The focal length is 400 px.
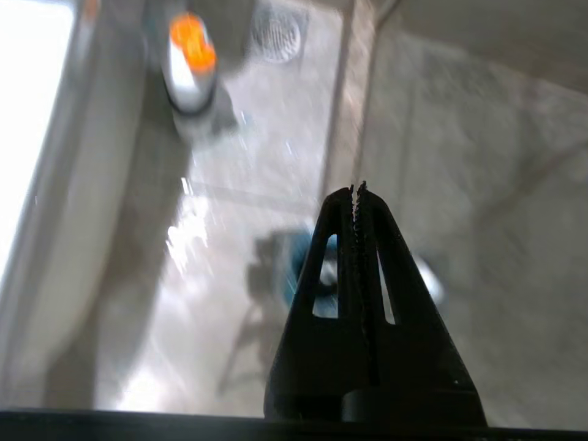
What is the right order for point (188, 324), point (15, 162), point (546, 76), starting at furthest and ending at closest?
point (546, 76), point (188, 324), point (15, 162)

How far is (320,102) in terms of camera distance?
0.691m

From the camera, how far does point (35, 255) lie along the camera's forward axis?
0.240m

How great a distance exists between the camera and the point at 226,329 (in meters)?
0.640

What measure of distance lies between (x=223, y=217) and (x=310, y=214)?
147 mm

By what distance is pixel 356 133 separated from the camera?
0.646 metres

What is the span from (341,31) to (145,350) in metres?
0.622

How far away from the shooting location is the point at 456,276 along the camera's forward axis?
697 mm

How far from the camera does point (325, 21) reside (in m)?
0.690

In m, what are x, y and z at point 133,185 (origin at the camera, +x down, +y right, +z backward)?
(-0.055, -0.253, -0.631)

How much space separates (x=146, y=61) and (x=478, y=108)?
592mm

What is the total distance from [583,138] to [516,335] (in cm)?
43.1

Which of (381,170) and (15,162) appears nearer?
(15,162)

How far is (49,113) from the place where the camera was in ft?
0.738

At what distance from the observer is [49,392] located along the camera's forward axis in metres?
0.587

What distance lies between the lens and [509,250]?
2.373 ft

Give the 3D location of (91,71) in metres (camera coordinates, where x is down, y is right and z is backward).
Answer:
(-0.096, -0.130, -0.258)

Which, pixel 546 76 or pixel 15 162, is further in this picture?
pixel 546 76

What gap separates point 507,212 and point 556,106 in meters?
0.255

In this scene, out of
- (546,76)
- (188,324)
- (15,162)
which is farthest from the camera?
(546,76)

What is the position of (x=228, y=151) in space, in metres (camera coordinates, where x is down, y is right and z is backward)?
(-0.116, -0.109, -0.664)

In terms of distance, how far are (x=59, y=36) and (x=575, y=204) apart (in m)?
0.880
